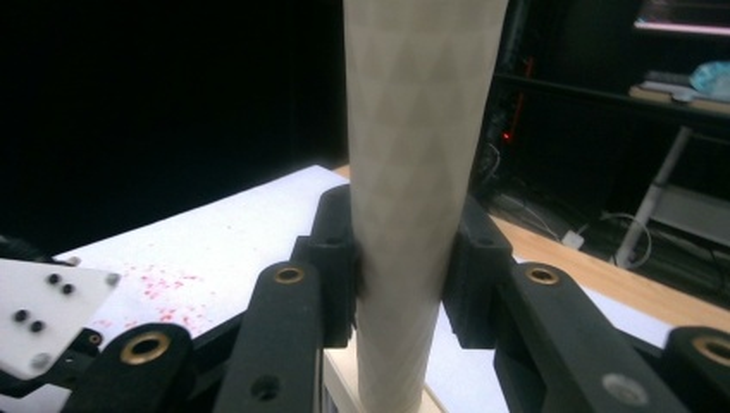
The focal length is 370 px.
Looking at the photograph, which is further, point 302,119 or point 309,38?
point 302,119

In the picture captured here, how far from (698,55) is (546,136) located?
0.57m

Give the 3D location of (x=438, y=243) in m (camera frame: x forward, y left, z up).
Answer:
(0.079, -0.016, -0.008)

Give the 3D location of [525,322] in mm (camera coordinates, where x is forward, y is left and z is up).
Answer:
(64, -28, -20)

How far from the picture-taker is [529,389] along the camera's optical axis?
0.07 meters

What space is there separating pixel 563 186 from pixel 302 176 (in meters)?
1.50

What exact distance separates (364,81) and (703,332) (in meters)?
0.07

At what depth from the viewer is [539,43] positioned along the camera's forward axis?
1702 mm

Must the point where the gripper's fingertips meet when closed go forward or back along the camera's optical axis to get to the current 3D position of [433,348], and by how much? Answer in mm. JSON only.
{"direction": "forward", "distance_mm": 197}

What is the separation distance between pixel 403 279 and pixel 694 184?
5.369 feet

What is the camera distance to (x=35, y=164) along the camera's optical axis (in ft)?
2.73

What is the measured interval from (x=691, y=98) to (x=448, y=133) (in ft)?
3.88

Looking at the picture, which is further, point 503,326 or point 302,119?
point 302,119

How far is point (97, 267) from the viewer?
0.37 metres

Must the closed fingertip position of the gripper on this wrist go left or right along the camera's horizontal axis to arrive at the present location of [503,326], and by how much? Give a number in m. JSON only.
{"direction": "right", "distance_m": 0.020}

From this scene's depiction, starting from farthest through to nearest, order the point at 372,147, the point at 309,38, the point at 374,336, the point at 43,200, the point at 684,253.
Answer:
the point at 684,253, the point at 309,38, the point at 43,200, the point at 374,336, the point at 372,147

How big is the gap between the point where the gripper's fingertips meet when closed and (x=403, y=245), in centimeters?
3.5

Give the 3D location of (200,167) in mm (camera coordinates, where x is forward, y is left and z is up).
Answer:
(1136, 496, 121)

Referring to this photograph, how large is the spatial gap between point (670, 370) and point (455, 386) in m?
0.24

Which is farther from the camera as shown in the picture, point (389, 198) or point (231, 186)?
point (231, 186)

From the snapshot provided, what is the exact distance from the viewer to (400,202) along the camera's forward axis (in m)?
0.07

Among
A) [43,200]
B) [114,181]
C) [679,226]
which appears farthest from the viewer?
[679,226]

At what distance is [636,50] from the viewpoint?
1.44m

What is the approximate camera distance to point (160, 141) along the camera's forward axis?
102.2 centimetres

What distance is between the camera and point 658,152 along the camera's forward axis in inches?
51.62

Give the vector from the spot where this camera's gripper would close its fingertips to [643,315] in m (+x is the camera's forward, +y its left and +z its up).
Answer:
(0.240, -0.257, -0.095)

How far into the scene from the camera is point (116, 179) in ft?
3.18
